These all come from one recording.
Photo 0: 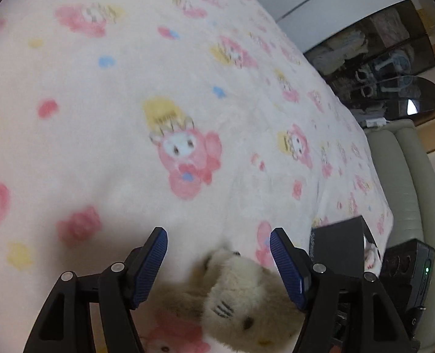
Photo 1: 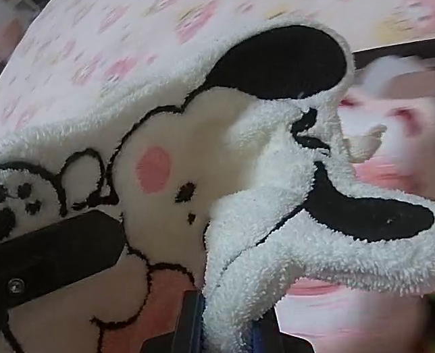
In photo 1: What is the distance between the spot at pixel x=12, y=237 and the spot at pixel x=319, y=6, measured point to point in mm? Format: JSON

{"estimate_mm": 477}

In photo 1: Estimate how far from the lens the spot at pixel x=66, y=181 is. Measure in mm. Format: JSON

{"estimate_mm": 121}

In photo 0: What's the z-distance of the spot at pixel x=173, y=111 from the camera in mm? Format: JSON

{"estimate_mm": 176}

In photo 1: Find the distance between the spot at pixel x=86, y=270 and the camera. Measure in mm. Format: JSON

{"estimate_mm": 118}

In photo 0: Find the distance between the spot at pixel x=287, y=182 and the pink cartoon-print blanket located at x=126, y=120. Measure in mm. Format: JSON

{"estimate_mm": 224}

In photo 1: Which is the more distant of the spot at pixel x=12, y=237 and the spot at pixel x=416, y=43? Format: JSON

{"estimate": "spot at pixel x=416, y=43"}

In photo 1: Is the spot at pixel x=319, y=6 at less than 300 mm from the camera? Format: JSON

{"estimate": false}

